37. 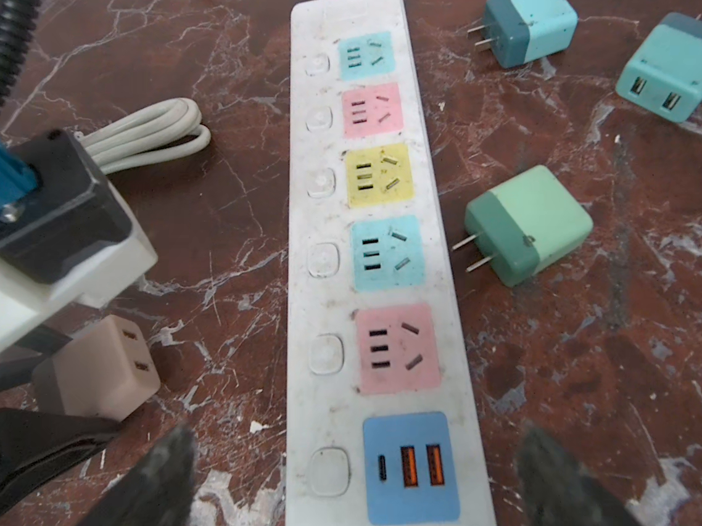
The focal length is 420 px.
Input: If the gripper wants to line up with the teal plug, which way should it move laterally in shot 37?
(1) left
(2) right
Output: 2
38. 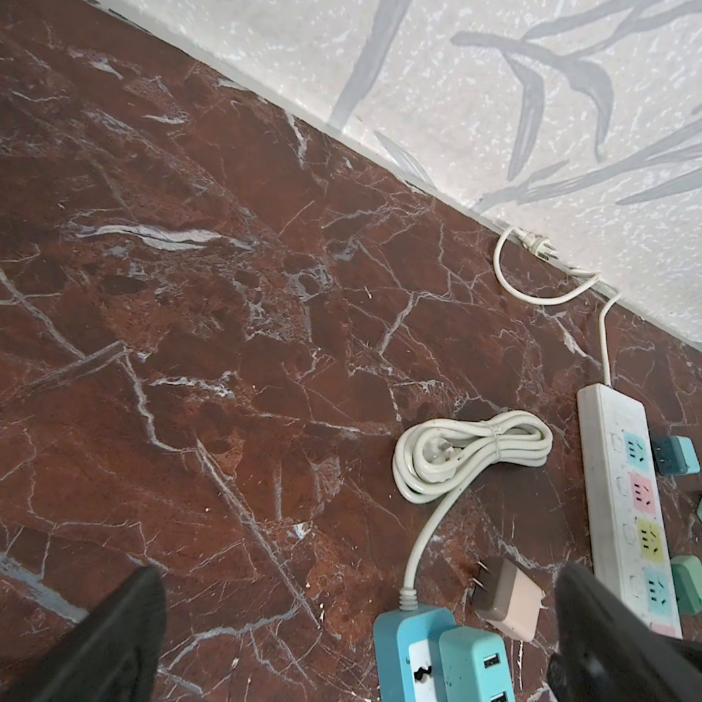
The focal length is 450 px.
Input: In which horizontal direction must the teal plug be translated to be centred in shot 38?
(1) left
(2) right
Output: 1
